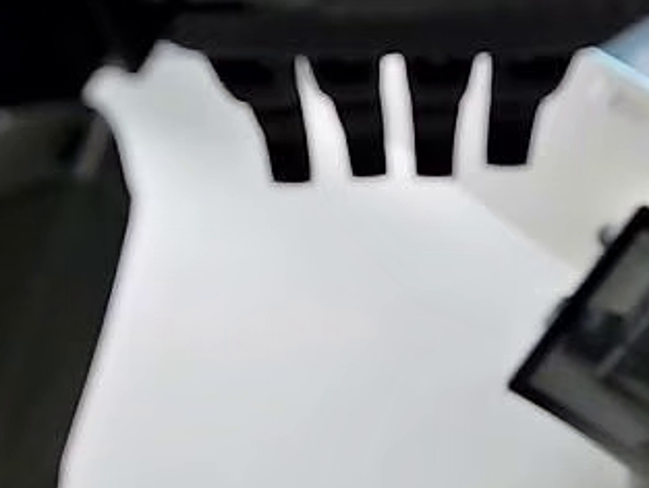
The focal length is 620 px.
**how far behind the surface at 69,403, depth-wise, is the surface at 365,403? Give it in centimeters.**
127.6 centimetres

**How far off is the surface at 471,17 from whoever took this picture? Give it in centimeters.**
6.4 centimetres

**What's the camera's distance to the surface at 397,470? Give it in centimeters.**
125.8 centimetres

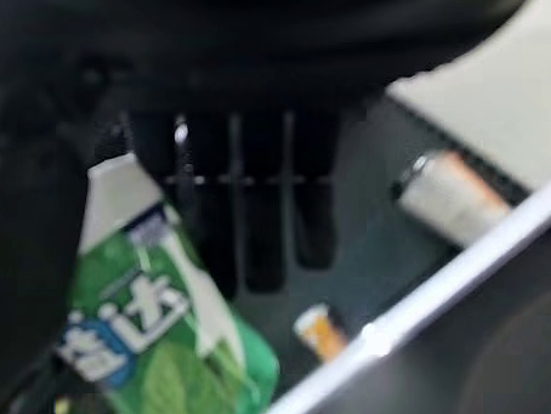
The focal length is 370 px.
**How far off is the surface at 64,240 from whoever took this picture? Give it in centimeters.**
6.2 centimetres

**What's the camera's distance to the surface at 136,244? Give it in centimeters.**
7.6 centimetres

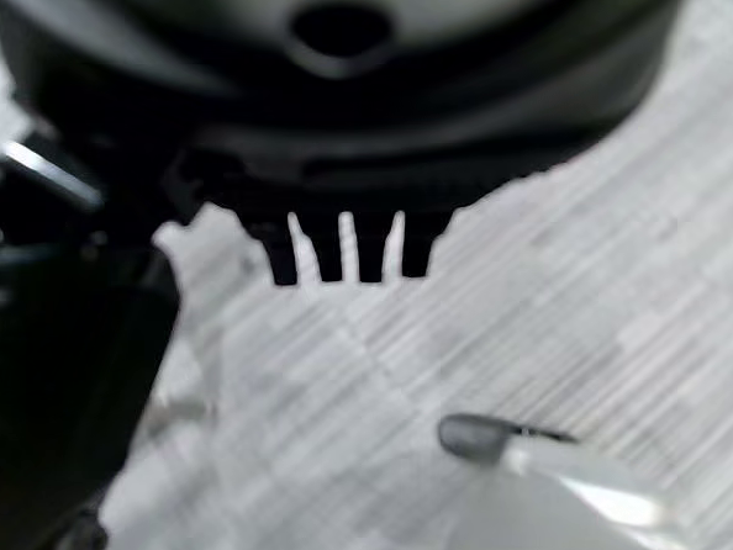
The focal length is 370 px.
**How far off is the surface at 453,487 from whoever took this picture? Give it in centimeters.**
57.4 centimetres

**What's the camera's distance to the surface at 681,371? Give it in centimeters.**
58.0 centimetres

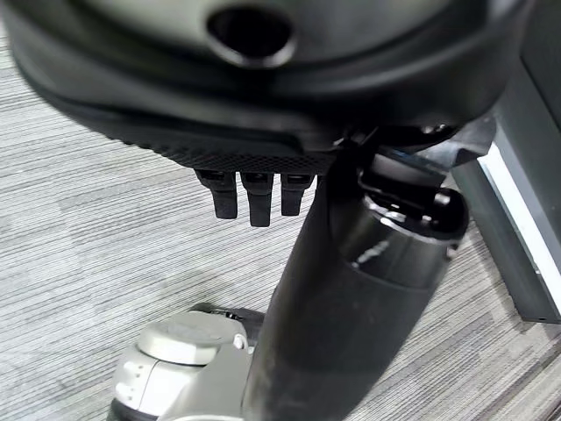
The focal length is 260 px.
**How far off is the surface at 249,400 from whoever took this picture? Give it in centimeters.**
11.2 centimetres

**What's the camera's distance to the surface at 161,274? Give it in centimeters.**
58.7 centimetres

